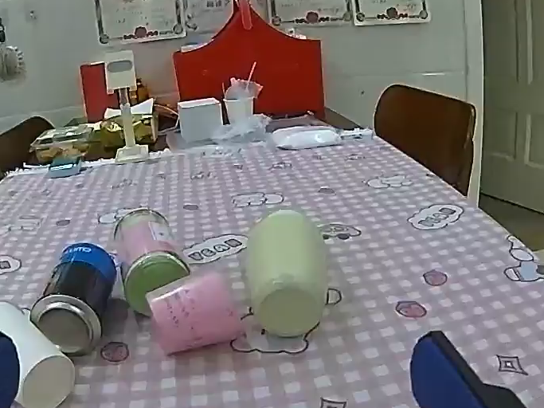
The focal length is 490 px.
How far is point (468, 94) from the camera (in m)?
1.589
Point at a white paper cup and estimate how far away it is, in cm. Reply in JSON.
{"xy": [45, 367], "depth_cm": 33.7}
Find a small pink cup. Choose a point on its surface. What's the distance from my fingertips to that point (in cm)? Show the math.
Where the fingertips would meet: at (217, 333), depth ≈ 12.9 cm
Small pink cup: at (195, 313), depth ≈ 39.2 cm
Forward = object depth - fingertip depth = 39.2 - 12.9 = 26.3 cm
Right of the fingertips ≈ -1.6 cm
Down from the fingertips ≈ 5.8 cm
Distance = sqrt(forward^2 + right^2 + down^2) = sqrt(26.3^2 + (-1.6)^2 + 5.8^2) = 27.0 cm
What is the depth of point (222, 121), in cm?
119.2
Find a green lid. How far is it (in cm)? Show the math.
Pixel: (155, 270)
Opposite edges: (126, 300), (172, 253)
Apparent span = sqrt((172 - 126)^2 + (300 - 253)^2) = 66 px
True span ≈ 6.3 cm
Distance = focal length * true span / apparent span = 490 * 6.3 / 66 = 46.8 cm
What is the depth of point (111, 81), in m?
1.020
